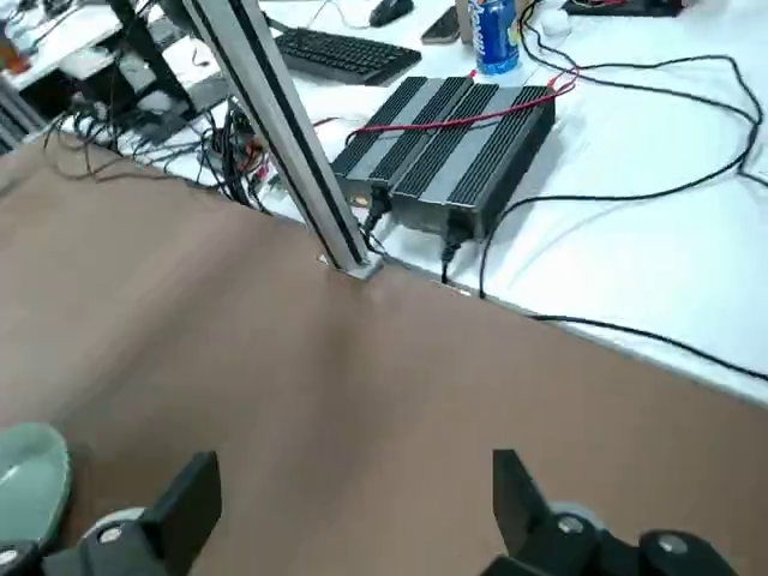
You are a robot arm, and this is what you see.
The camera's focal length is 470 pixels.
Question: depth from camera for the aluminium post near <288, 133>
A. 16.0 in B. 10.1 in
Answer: A

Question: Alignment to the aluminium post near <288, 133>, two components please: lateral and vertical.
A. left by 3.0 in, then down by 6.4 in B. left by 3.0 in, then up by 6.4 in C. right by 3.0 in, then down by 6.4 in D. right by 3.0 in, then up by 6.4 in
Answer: B

